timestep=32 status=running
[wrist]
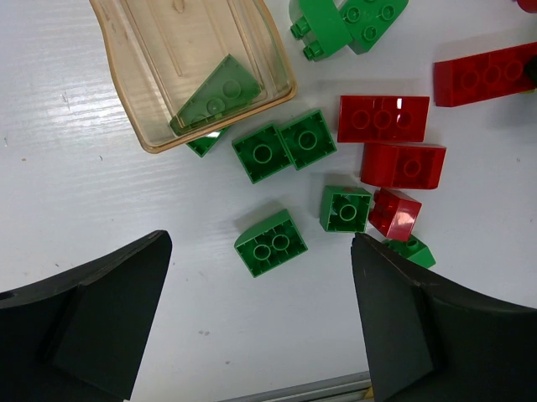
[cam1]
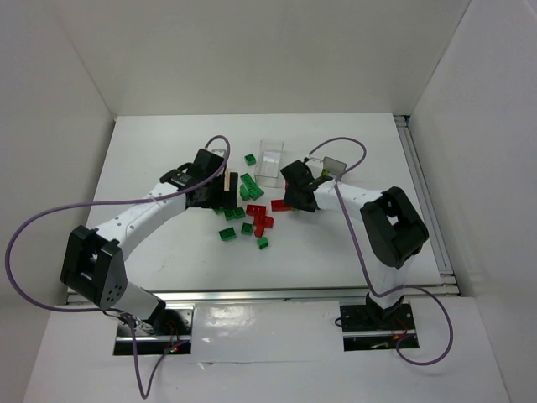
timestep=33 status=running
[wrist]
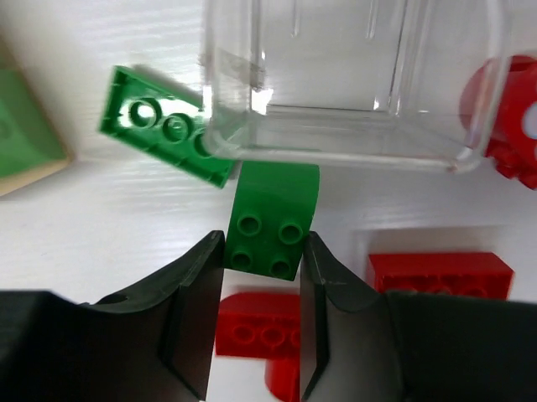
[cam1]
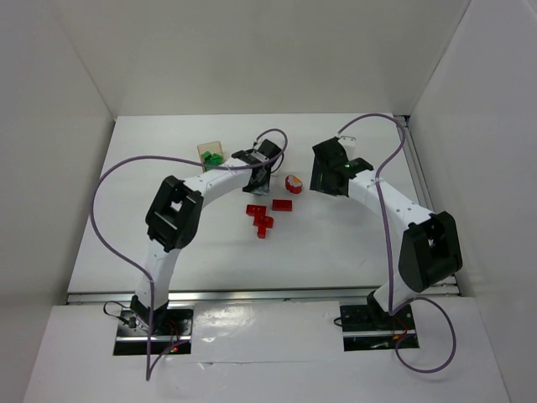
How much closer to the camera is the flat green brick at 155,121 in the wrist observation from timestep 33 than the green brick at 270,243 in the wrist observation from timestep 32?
98 millimetres
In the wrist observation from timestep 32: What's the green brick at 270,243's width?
Roughly 48 millimetres
